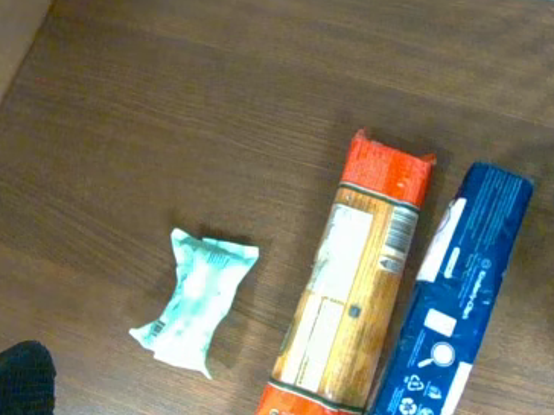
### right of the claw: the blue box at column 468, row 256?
Yes

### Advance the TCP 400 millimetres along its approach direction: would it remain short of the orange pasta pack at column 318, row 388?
No

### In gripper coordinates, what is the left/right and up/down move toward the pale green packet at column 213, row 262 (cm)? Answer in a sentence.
In the end effector's frame, pointing the fingers straight at the pale green packet at column 213, row 262 calls for a shift of 10.4 centimetres left and 18.2 centimetres down.

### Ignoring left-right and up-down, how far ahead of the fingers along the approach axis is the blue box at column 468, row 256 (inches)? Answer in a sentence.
To be level with the blue box at column 468, row 256, the gripper must still advance 10.2 inches.

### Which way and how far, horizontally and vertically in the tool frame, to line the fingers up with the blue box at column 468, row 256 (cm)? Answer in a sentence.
To line the gripper up with the blue box at column 468, row 256 in its own frame, it should move 11.0 centimetres right and 14.4 centimetres down.

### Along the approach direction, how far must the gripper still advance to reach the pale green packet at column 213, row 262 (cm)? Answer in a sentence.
Only counting the approach direction, the pale green packet at column 213, row 262 is forward of the fingertip plane by 30.5 centimetres.

